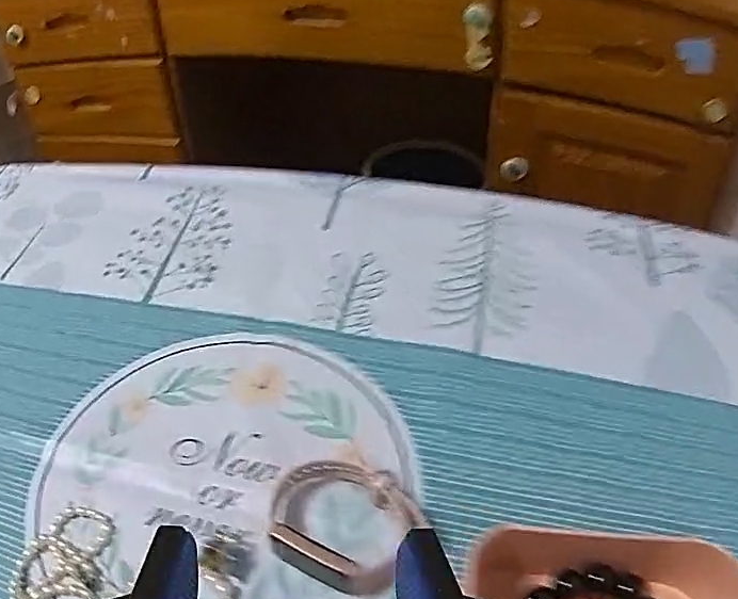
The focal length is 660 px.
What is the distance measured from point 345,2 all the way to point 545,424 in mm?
693

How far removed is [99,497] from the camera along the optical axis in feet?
1.005

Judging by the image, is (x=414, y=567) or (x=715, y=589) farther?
(x=715, y=589)

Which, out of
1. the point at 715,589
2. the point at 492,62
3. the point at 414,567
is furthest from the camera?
the point at 492,62

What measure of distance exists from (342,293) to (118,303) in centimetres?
14.8

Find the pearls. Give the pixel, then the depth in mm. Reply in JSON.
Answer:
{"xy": [63, 584], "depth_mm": 271}

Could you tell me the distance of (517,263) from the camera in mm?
427

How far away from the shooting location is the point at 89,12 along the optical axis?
0.908 m

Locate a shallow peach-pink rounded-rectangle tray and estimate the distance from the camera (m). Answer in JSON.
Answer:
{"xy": [724, 595], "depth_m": 0.236}

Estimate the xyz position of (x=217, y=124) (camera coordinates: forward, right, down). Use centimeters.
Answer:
(102.3, -24.1, -29.2)

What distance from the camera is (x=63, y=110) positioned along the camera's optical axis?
1.056m

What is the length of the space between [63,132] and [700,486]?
45.59 inches

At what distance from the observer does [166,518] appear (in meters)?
0.299

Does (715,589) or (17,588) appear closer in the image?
(715,589)

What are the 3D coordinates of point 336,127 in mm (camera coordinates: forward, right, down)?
(977, -45, -265)

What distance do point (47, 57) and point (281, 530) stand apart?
101.9 centimetres

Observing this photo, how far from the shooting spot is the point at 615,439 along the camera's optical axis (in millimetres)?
331

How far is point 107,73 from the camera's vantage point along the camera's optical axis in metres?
0.989

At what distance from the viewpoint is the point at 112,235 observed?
0.460 m

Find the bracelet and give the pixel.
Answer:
(335, 531)
